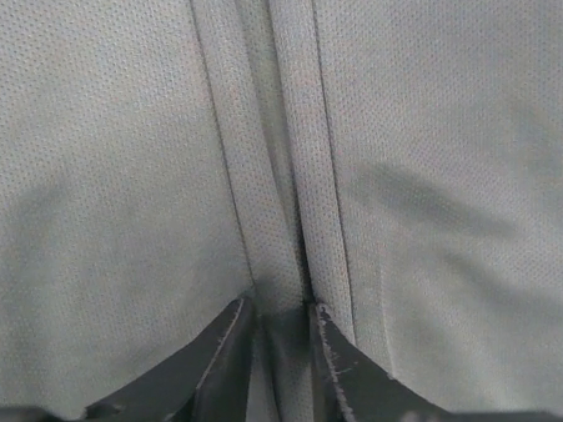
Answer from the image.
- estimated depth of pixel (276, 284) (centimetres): 14.8
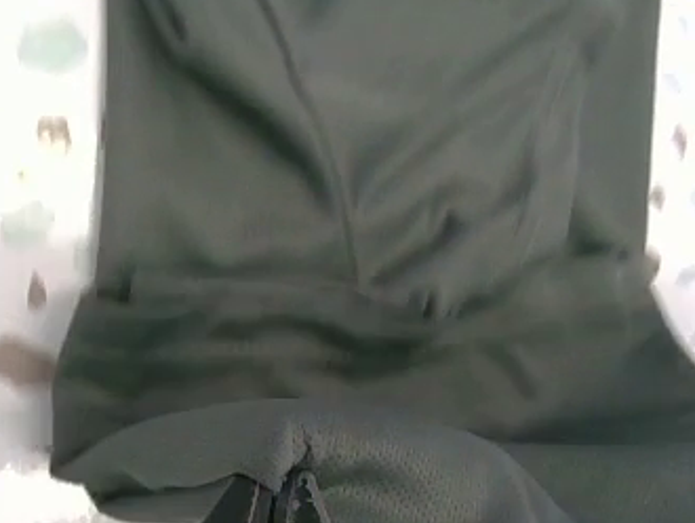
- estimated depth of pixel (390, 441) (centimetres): 15.8
